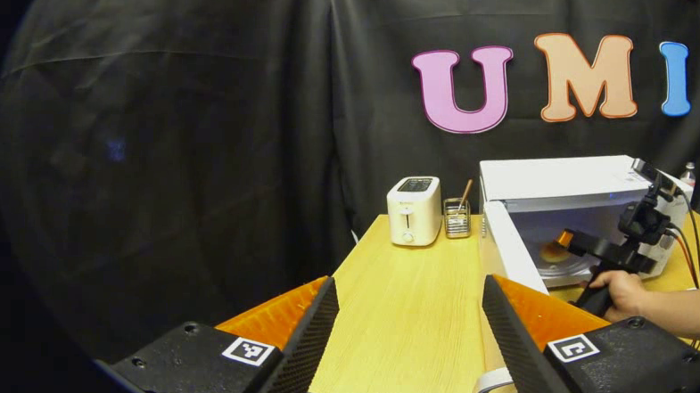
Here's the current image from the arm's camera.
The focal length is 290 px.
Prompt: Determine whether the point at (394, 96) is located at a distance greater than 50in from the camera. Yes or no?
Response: no

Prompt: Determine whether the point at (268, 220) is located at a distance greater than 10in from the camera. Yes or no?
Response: yes

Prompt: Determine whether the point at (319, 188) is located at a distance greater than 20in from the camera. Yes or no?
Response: yes

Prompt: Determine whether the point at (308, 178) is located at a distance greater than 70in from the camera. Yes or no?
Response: no

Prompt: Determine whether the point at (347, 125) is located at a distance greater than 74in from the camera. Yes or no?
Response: no

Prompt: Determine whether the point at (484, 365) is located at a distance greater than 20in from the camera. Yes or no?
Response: no

